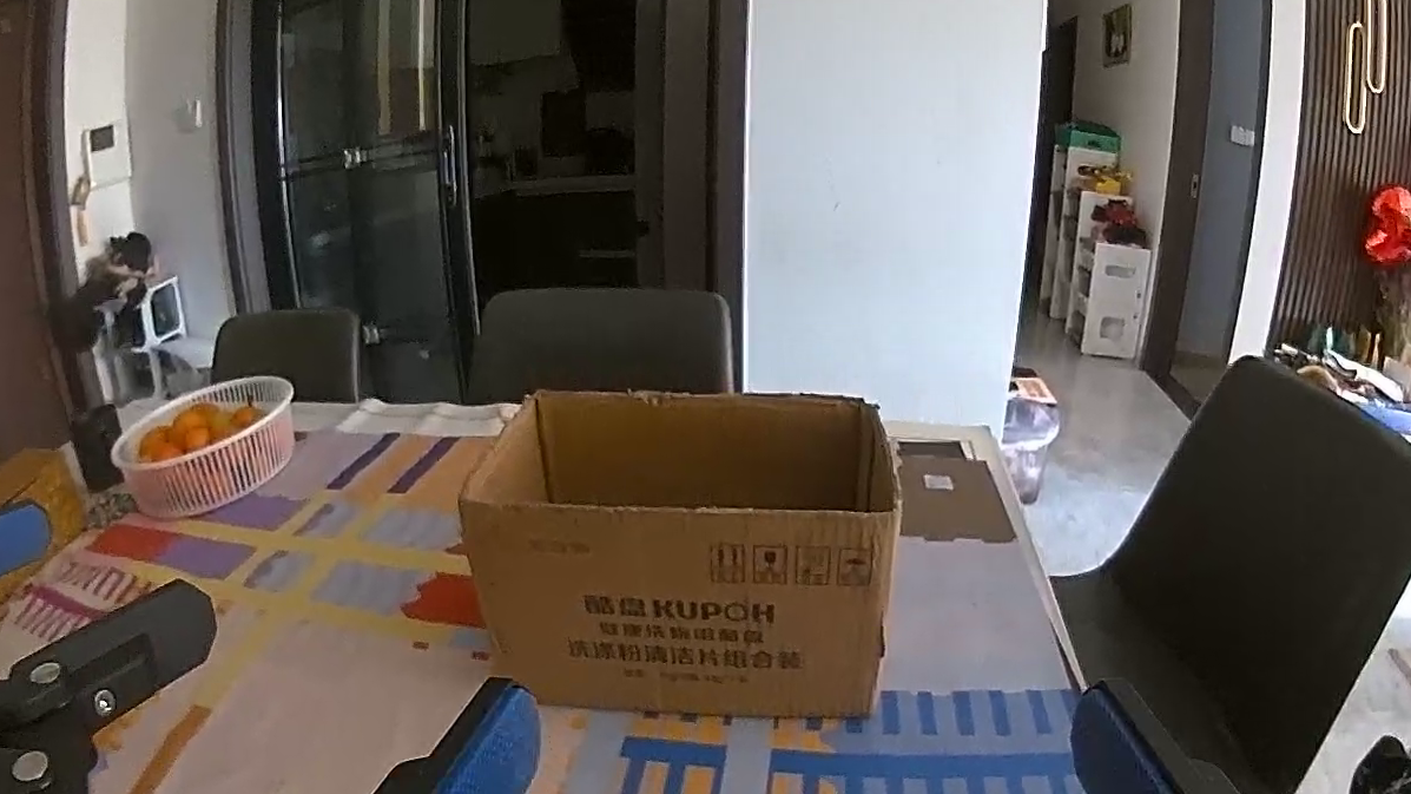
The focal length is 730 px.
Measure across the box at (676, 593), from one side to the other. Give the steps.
Physical span ≈ 20.2 cm
Opposite edges: (672, 711), (683, 396)
Span in pixels = √((683 − 672)² + (711 − 396)²) = 315 px
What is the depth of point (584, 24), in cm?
166.4
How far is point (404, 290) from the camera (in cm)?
171.8
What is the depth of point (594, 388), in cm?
93.4
